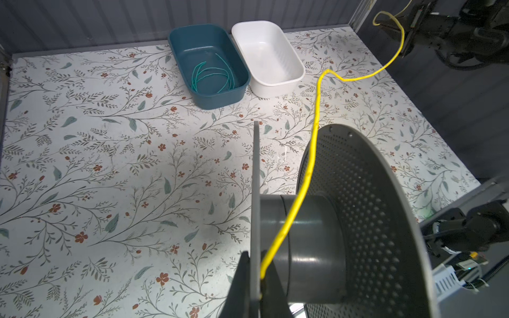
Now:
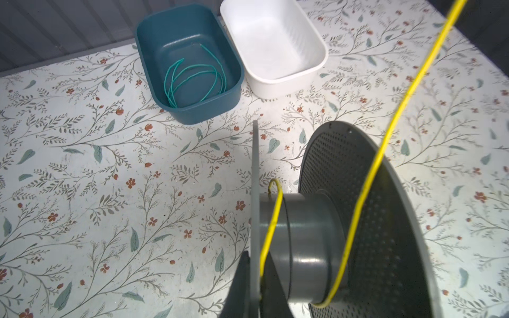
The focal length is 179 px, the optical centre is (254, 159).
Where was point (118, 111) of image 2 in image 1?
[147, 95]
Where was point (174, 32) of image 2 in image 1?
[193, 41]
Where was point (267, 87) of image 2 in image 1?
[263, 89]
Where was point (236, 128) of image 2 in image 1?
[241, 115]
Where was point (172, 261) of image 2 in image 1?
[197, 201]
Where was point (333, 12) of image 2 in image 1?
[307, 45]
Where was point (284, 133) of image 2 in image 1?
[274, 122]
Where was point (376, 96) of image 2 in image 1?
[335, 104]
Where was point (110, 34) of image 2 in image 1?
[136, 35]
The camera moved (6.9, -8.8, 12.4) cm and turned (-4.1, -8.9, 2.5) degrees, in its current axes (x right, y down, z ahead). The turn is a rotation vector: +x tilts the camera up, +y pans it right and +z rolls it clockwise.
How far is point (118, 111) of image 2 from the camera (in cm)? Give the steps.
Match in image 1: (147, 95)
Lens distortion: small
With the camera's turn undone = (147, 95) rotated by (4.1, 8.9, -2.5) degrees = (177, 90)
Disparity in x = 177 - 118 = 59 px
Pixels from centre = 177 - 254 = -77 px
Depth = (focal length × move right - pixels from centre × move ahead) / disparity = (179 × 6.9 - (-77) × 12.4) / 59 = (1235.1 - (-954.8)) / 59 = 2189.9 / 59 = 37.1 cm
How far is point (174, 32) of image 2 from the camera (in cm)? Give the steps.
Match in image 1: (193, 41)
Lens distortion: small, but non-square pixels can throw off triangulation
Depth by eye ≈ 40.5 cm
